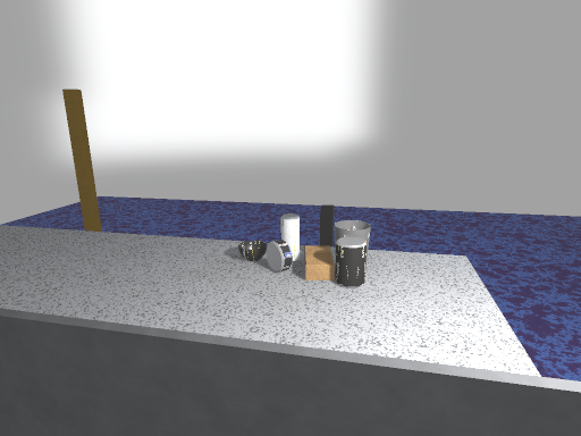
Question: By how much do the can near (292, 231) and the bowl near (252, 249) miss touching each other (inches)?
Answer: 1.6 inches.

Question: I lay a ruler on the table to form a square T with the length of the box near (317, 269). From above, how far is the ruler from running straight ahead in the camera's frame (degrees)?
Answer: 89 degrees.

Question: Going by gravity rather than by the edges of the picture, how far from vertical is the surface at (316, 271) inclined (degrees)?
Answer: 0 degrees.

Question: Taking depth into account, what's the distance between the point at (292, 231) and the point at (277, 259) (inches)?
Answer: 4.0 inches.

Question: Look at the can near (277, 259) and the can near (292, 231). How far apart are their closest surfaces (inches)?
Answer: 1.1 inches.

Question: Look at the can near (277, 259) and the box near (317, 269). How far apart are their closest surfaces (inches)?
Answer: 1.3 inches.

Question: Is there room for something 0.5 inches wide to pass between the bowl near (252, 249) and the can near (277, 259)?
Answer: Yes.

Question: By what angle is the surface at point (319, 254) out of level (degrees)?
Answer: 0 degrees.

